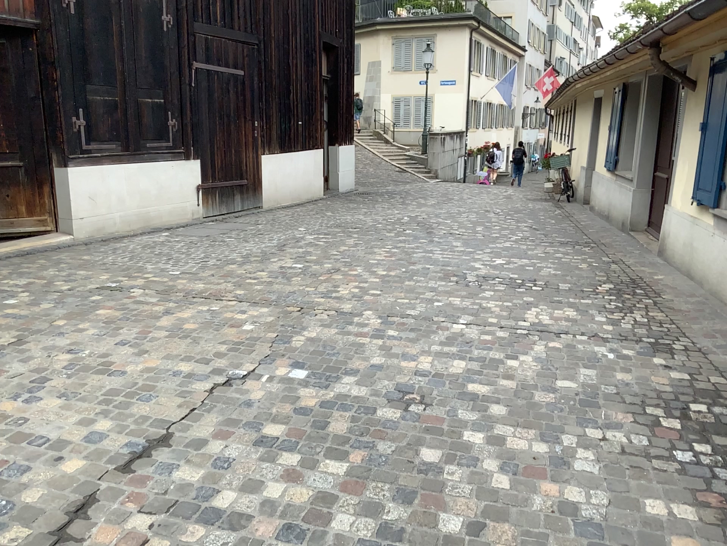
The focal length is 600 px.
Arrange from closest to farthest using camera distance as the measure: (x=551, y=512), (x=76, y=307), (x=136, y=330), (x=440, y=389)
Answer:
(x=551, y=512) → (x=440, y=389) → (x=136, y=330) → (x=76, y=307)

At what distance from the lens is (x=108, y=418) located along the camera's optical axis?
2818mm

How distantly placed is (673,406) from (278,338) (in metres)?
2.24

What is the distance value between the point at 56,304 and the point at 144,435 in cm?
237

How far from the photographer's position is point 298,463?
2463 mm

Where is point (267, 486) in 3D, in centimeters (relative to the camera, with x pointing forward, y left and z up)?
(231, 35, -81)

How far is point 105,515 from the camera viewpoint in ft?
7.01

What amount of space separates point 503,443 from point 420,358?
3.23 feet

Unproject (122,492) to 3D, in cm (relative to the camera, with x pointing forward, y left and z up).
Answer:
(227, 88, -82)

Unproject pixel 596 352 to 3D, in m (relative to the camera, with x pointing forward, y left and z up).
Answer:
(3.61, -1.43, -0.47)

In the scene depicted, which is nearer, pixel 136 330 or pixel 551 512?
pixel 551 512

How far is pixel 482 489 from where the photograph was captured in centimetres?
229

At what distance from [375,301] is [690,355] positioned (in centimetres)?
213

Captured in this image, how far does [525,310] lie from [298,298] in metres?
1.72

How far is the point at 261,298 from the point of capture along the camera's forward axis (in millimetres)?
4711

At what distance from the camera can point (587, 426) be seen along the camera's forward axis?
107 inches

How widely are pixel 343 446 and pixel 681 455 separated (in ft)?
4.62

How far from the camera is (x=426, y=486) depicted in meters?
2.31

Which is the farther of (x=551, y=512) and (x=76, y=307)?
(x=76, y=307)

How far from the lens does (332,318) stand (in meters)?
4.22

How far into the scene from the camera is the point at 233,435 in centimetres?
268

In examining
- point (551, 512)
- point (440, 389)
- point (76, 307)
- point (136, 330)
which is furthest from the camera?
point (76, 307)
